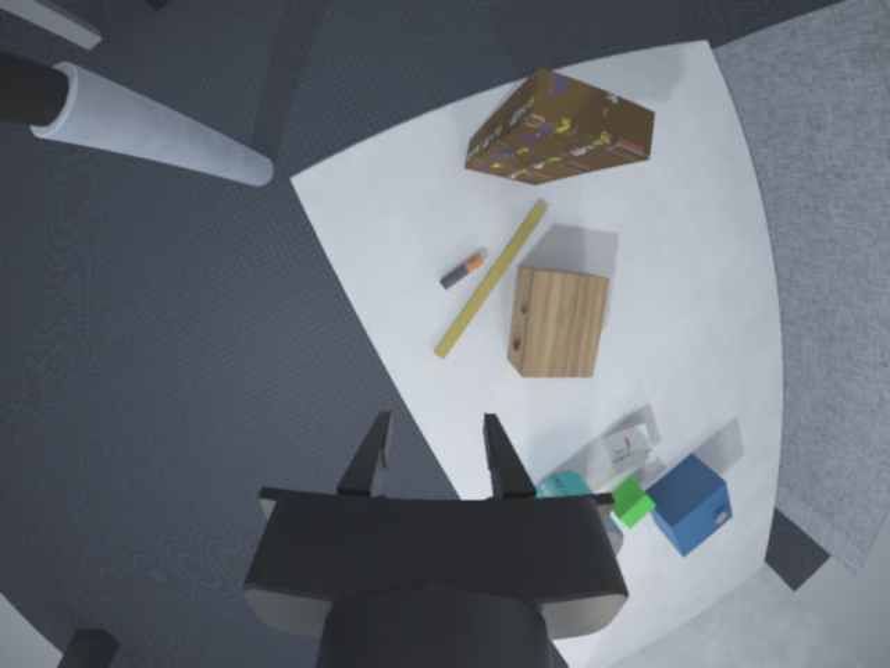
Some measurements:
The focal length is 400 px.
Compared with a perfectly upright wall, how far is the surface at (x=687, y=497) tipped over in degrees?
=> 0°.
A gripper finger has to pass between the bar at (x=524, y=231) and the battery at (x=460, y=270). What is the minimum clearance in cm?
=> 1 cm.
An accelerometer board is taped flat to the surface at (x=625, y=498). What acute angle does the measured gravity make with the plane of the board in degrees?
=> 0°.
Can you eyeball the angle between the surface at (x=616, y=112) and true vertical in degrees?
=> 90°.
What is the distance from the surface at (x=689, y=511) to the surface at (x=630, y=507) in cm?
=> 8 cm.
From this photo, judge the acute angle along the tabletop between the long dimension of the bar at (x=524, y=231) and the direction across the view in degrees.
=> 55°.
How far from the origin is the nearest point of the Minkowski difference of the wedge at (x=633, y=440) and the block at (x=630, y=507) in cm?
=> 2 cm.
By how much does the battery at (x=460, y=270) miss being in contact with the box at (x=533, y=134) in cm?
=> 7 cm.
